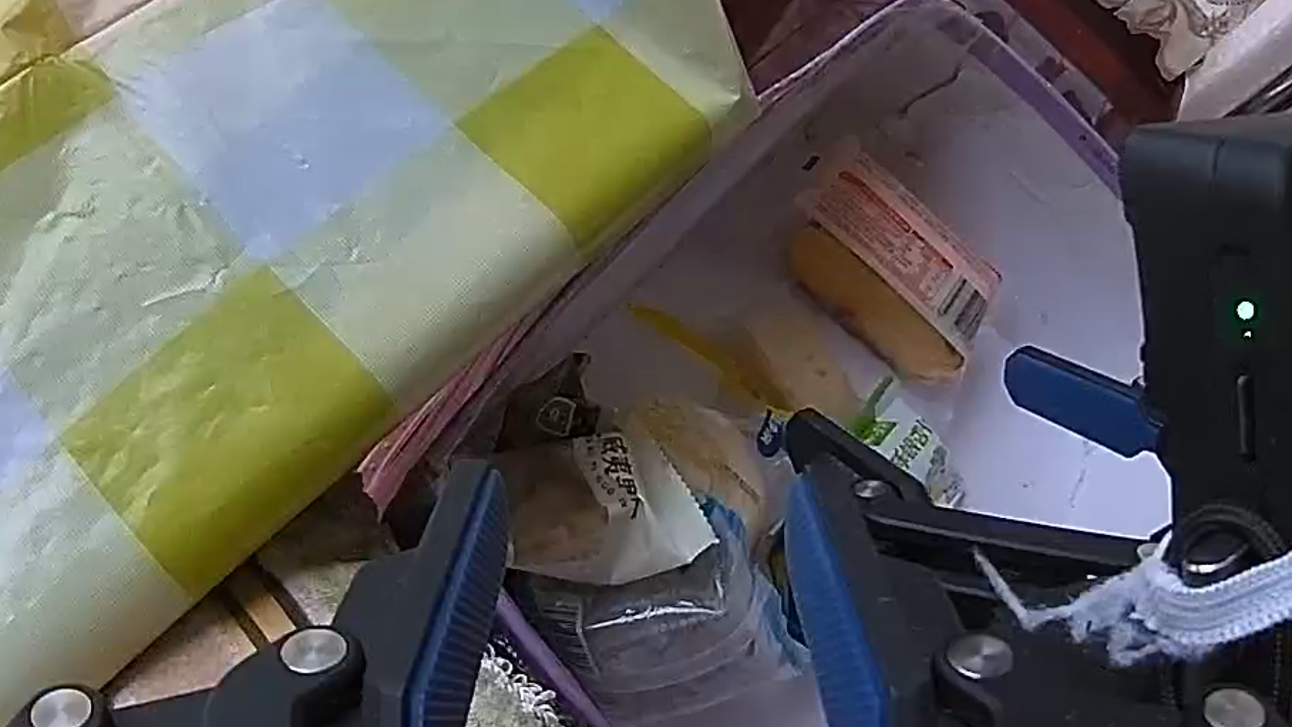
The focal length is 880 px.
(1) For the quickest grab of the small snack at column 881, row 262, should the gripper parked at the right or left edge of the picture be used?
Solution: right
(2) If the small snack at column 881, row 262 were shoved to the left across the picture, would it head toward the edge or the middle?
Solution: the middle
